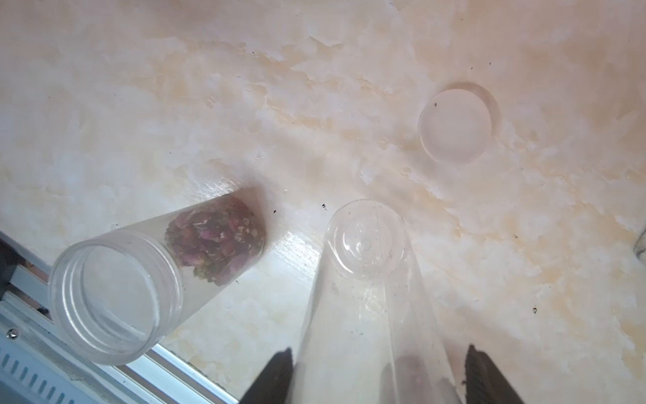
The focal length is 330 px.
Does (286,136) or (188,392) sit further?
(188,392)

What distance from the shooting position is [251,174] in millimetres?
299

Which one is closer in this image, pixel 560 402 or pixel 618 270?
pixel 618 270

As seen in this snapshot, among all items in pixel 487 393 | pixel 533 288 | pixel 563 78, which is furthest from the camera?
pixel 533 288

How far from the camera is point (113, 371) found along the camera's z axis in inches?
14.65

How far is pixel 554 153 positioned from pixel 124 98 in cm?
36.3

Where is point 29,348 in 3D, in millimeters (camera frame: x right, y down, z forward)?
(-283, 132, 387)

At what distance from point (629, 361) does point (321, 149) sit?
11.97 inches

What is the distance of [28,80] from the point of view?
0.338 meters

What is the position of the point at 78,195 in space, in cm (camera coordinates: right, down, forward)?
(-21.9, -0.7, 34.5)

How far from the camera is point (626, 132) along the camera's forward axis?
0.217 m

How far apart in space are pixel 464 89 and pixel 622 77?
0.117 m

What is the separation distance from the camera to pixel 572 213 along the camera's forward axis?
0.776 ft

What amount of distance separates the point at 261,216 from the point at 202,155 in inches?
2.81

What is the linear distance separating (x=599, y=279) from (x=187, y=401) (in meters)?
0.388

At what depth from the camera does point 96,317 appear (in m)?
0.205

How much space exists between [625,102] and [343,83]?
218 mm

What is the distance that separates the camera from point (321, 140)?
27.9cm

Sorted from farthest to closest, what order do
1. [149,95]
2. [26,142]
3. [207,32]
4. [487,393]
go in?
[26,142], [149,95], [207,32], [487,393]

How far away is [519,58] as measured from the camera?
0.228m

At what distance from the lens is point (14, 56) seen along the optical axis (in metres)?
0.337

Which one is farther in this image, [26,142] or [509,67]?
[26,142]

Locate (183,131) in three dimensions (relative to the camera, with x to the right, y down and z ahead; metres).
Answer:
(-0.118, -0.058, 0.309)
